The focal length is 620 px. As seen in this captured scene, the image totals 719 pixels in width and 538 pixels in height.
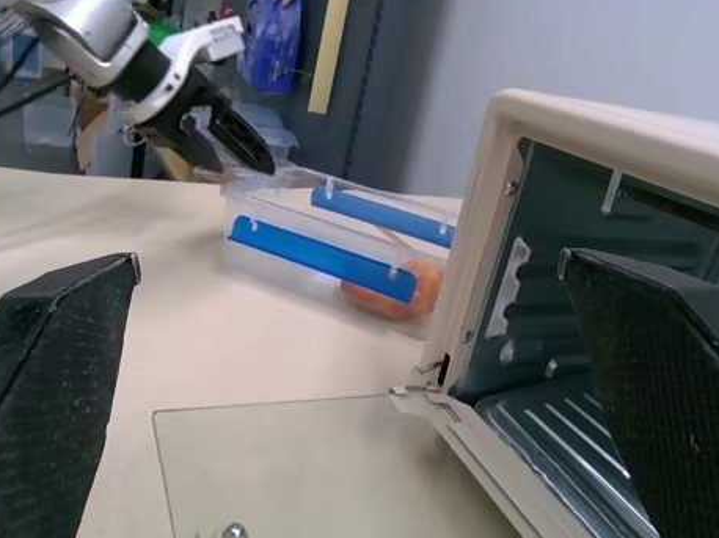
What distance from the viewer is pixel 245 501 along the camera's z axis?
0.283 meters

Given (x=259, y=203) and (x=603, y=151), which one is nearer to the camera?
(x=603, y=151)

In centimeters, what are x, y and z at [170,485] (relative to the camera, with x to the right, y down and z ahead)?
(-8.7, 9.9, 28.3)

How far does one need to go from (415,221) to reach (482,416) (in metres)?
0.261

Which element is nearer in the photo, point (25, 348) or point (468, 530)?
point (25, 348)

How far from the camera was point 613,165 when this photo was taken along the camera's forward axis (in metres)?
0.240

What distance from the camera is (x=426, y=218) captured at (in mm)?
558

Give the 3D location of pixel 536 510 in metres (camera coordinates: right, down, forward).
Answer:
(0.073, 0.100, 0.265)

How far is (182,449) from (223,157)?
0.924ft

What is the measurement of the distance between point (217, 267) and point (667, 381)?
17.94 inches

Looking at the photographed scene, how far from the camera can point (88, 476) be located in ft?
0.259

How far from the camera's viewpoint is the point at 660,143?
219 millimetres

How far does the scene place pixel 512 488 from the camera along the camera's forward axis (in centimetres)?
27.6

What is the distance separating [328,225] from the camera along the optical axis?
45.2 centimetres

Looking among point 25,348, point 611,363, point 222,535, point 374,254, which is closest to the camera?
point 25,348

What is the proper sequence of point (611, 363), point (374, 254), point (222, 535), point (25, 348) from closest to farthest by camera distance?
point (25, 348), point (611, 363), point (222, 535), point (374, 254)

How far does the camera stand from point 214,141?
19.87 inches

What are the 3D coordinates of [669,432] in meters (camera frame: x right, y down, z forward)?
(0.037, 0.019, 0.076)

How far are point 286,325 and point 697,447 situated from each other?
39.1cm

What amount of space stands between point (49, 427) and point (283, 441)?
268 millimetres

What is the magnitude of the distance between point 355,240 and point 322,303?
0.069 meters

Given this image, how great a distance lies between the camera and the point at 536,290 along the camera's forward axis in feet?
1.071

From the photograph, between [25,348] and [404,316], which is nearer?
[25,348]
